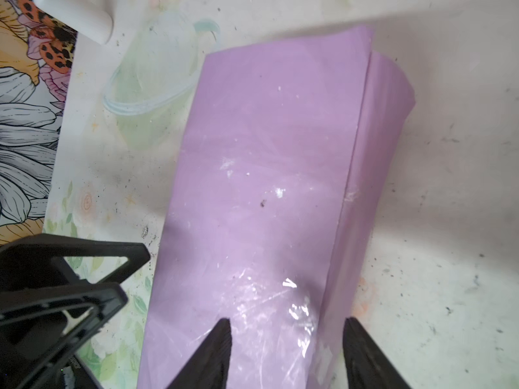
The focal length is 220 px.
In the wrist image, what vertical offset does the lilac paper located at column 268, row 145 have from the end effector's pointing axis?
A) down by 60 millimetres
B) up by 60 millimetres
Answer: B
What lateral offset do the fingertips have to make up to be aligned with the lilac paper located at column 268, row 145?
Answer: Left by 10 millimetres
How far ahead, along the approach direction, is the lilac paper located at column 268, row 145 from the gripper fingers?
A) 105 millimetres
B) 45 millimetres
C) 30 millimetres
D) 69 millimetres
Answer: D
